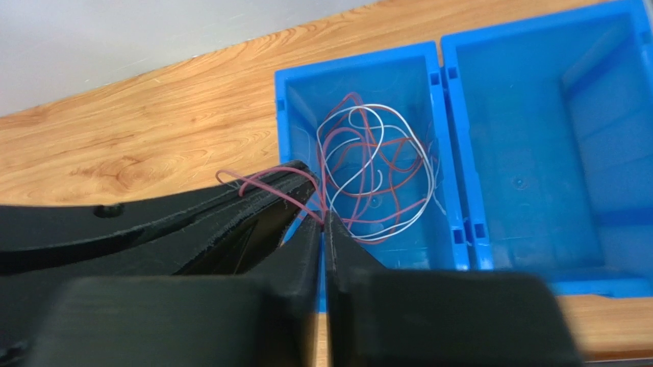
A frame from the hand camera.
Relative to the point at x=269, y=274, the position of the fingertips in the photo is higher.
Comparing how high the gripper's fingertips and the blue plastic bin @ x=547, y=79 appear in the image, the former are lower.
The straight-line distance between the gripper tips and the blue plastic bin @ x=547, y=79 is 13.8 inches.
